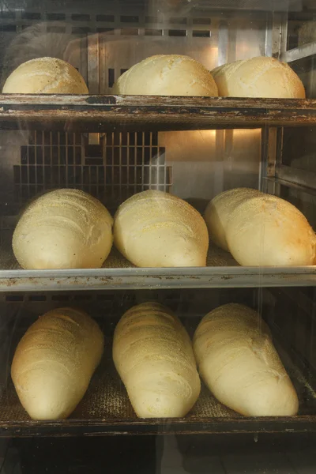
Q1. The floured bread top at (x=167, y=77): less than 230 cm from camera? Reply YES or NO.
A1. YES

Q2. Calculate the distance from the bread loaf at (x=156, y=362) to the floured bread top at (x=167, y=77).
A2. around 42.0 cm

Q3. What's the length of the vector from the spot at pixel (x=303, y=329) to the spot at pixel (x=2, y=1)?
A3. around 67.6 cm

